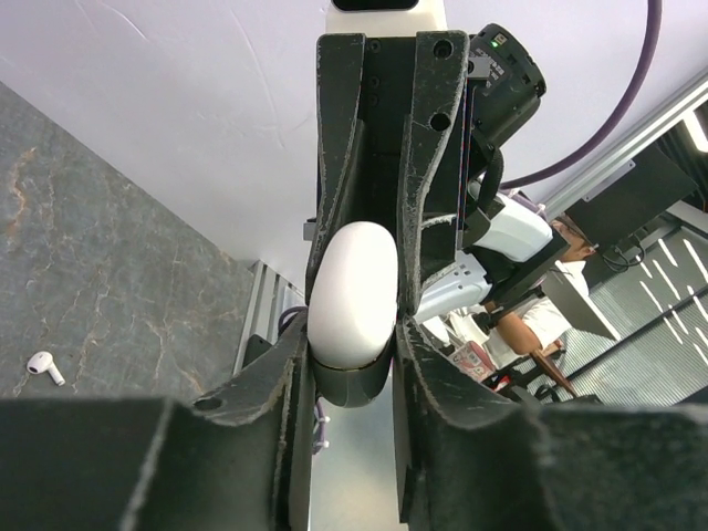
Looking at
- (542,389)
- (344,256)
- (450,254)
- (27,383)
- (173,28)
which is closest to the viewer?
(344,256)

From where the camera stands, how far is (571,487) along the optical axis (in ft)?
0.100

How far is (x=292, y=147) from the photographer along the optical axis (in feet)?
2.250

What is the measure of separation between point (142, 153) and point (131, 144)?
19 millimetres

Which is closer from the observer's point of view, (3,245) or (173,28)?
(3,245)

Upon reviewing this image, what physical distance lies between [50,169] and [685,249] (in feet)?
16.924

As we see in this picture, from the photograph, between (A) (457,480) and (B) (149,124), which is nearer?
(A) (457,480)

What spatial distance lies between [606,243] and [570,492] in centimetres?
97.9

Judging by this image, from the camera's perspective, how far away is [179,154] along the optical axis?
0.666 metres

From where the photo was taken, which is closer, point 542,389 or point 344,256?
point 344,256

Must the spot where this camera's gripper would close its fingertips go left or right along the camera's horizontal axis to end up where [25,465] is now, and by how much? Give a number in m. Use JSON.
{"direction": "left", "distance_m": 0.023}

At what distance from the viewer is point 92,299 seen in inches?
17.44

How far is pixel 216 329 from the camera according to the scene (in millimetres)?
565

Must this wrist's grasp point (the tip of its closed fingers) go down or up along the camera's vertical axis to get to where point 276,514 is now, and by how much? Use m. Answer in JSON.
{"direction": "down", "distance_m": 0.019}

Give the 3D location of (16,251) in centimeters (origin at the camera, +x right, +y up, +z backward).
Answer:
(-33.0, 1.5, -41.1)

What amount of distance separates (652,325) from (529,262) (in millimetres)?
4540

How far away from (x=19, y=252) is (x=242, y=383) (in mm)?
448

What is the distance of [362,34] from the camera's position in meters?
0.182

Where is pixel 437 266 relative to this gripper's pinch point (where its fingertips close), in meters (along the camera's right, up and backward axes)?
(0.036, 0.019, -0.043)

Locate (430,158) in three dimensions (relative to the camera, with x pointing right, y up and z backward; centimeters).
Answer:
(2.6, 4.0, -16.1)

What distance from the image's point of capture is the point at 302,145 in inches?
27.01

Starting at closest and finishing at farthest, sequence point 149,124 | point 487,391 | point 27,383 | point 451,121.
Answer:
1. point 487,391
2. point 451,121
3. point 27,383
4. point 149,124

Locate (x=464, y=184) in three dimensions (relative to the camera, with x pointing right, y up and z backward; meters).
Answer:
(0.048, 0.038, -0.200)

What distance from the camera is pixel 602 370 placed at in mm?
4268

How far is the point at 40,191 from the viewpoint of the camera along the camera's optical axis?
485 mm

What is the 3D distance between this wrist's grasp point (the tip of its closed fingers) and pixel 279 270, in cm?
66.6

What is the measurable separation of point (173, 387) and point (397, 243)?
391 mm
